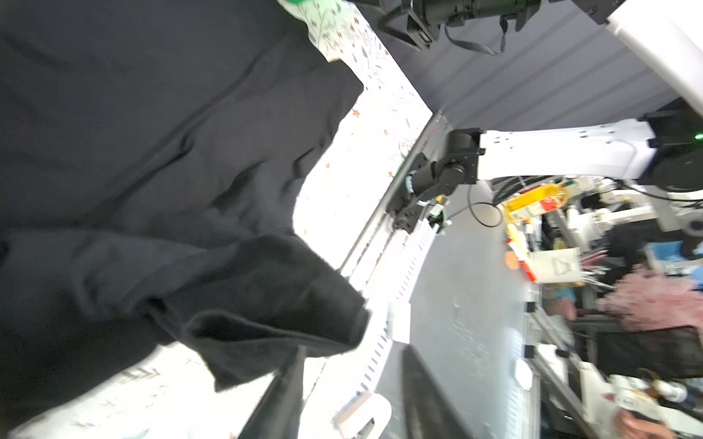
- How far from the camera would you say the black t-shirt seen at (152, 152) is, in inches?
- 10.4 inches.
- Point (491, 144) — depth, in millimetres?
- 382 millimetres.
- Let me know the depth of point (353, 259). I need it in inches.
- 15.1 inches.
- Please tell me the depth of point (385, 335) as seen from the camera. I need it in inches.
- 14.8 inches.
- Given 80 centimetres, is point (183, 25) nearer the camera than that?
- Yes.
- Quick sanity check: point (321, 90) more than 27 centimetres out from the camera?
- Yes.
